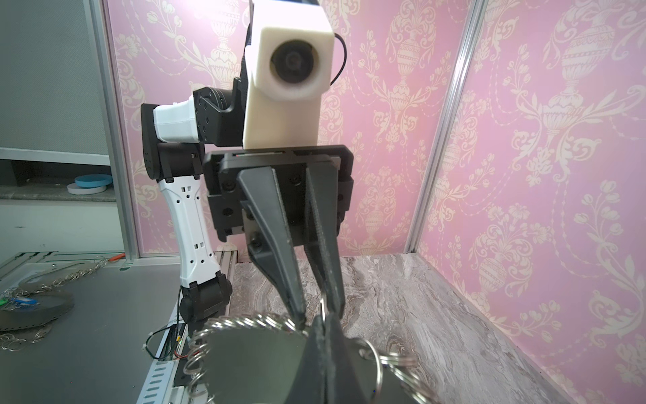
what depth is pixel (x=212, y=158) at
about 5.6 inches
how much further back is pixel (x=488, y=328) compared to pixel (x=293, y=186)
about 18.9 inches
Find the distance between pixel (x=580, y=225) and the camera.
about 19.7 inches
how far away is pixel (x=580, y=225) from pixel (x=120, y=304)
about 42.4 inches
